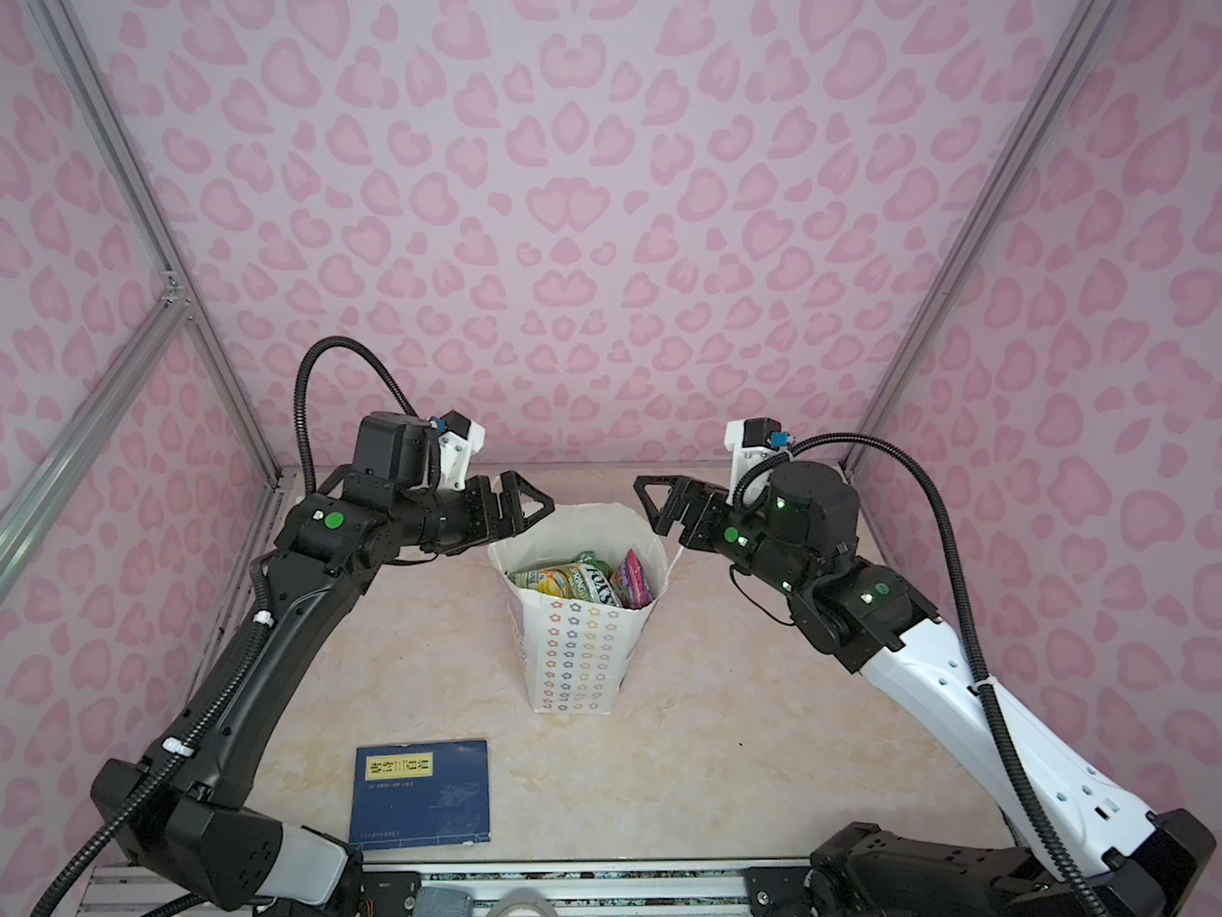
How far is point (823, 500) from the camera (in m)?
0.495
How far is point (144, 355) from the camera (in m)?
0.825
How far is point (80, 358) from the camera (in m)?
0.763
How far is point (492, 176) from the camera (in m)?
0.862
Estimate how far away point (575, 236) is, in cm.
92.2
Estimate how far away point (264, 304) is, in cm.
98.2
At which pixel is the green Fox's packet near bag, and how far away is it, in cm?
(574, 578), 84.3 cm
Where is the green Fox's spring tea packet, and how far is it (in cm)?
(591, 577), 84.2 cm
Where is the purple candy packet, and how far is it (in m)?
(631, 588), 0.795 m
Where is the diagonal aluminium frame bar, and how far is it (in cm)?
(66, 449), 70.2 cm
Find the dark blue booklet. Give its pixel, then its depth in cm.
(439, 789), 82.7 cm
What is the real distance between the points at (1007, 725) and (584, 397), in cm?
83.9
